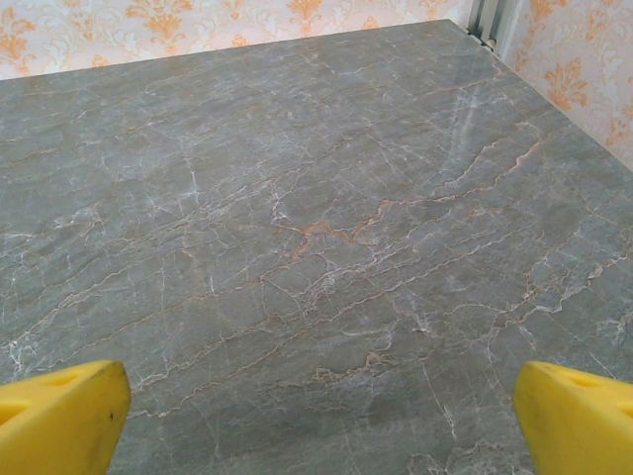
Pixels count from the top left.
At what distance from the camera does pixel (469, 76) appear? About 331 mm
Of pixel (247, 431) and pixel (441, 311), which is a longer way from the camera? Pixel (441, 311)
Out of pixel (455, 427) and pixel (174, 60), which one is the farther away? Pixel (174, 60)
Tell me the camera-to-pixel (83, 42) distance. About 367 mm
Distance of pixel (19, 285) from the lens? About 203 mm
